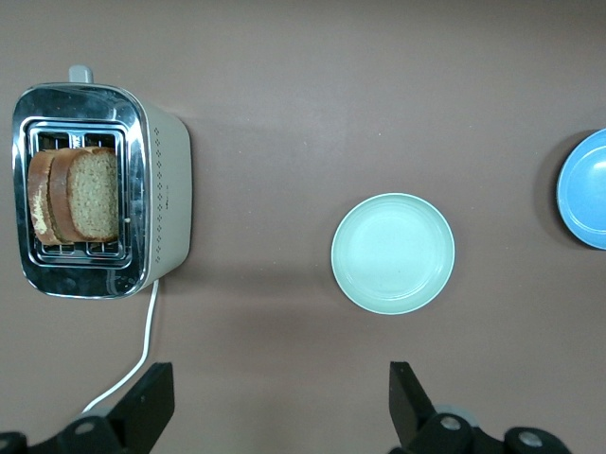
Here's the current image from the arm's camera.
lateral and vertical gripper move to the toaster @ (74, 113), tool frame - 247 mm left, 170 mm up
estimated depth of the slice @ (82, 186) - 388 mm
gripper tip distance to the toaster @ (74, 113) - 393 mm
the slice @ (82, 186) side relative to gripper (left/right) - left
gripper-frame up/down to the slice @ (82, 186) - 89 mm up
